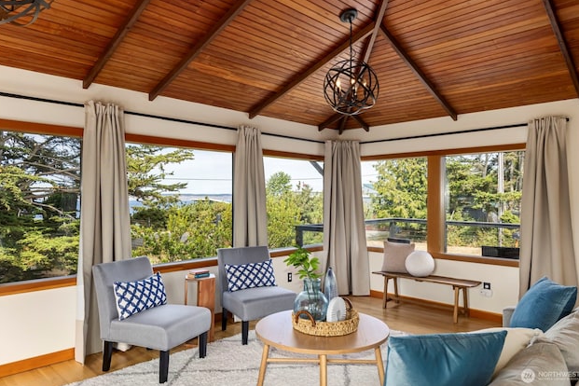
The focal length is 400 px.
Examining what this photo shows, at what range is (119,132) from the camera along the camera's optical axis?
3842mm

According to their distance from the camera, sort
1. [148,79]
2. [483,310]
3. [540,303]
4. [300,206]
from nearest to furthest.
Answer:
[540,303] < [148,79] < [483,310] < [300,206]

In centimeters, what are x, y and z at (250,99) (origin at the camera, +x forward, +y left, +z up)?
(480, 47, 112)

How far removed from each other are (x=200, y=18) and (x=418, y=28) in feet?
6.44

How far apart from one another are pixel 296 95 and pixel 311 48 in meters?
0.97

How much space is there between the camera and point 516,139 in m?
4.58

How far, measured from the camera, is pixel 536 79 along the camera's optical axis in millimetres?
4077

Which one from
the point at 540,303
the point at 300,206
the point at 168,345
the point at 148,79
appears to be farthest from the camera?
the point at 300,206

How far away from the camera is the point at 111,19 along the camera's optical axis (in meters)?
3.15

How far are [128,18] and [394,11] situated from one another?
224 cm

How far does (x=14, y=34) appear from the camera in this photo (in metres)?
3.06

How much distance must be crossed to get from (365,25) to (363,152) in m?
2.46

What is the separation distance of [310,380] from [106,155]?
2.64 metres

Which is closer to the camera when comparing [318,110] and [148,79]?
[148,79]

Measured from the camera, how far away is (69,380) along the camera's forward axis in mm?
3153

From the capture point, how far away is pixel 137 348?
3.80 metres

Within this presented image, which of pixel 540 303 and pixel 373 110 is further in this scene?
pixel 373 110

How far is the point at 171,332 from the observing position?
3055mm

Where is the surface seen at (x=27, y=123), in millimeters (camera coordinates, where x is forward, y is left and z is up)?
(3404, 2206, 585)

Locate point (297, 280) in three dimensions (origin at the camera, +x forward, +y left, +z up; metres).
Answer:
(5.58, -0.12, -1.21)

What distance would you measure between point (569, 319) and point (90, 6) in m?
3.63

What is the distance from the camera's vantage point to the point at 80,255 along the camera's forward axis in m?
3.58

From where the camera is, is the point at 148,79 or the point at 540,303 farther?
the point at 148,79
